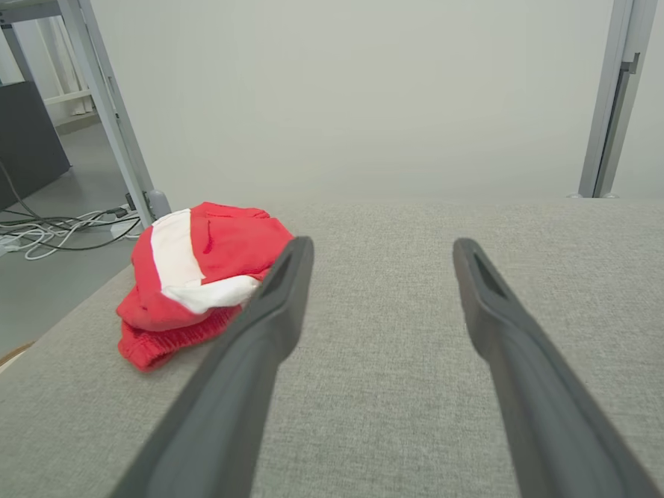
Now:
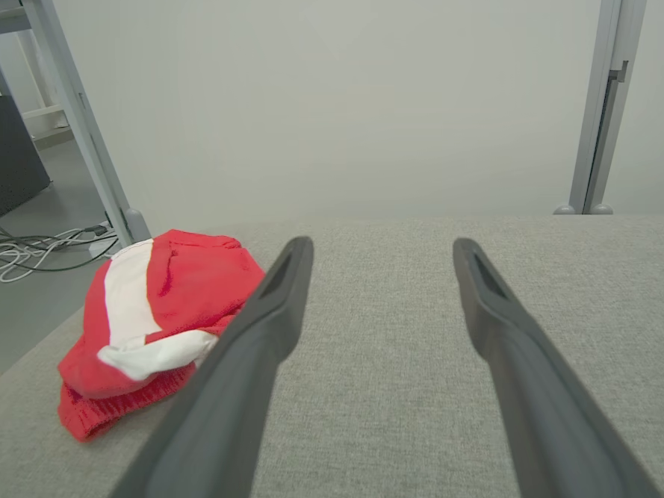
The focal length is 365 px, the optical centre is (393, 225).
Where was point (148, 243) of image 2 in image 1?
[185, 212]
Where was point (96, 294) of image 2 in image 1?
[144, 252]
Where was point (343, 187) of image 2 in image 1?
[360, 171]
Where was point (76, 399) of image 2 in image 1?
[137, 334]
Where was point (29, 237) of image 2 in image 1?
[52, 218]
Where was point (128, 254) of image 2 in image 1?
[168, 221]
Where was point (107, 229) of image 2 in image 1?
[128, 211]
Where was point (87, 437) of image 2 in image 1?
[147, 366]
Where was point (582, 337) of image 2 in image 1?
[586, 296]
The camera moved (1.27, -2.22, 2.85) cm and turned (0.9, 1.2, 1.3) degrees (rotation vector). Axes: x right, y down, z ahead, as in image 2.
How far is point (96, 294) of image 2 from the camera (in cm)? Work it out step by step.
In image 1: (144, 252)
Lens distortion: too large to triangulate
Depth ≈ 29.7 cm
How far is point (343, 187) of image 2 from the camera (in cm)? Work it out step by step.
In image 1: (360, 171)
Lens distortion: small
Corrected for the turn = (360, 171) rotated by (-0.9, -1.2, -1.3) degrees = (351, 178)
Parallax in y = 178 - 187 = -9 px, too small to triangulate
Depth ≈ 75.4 cm
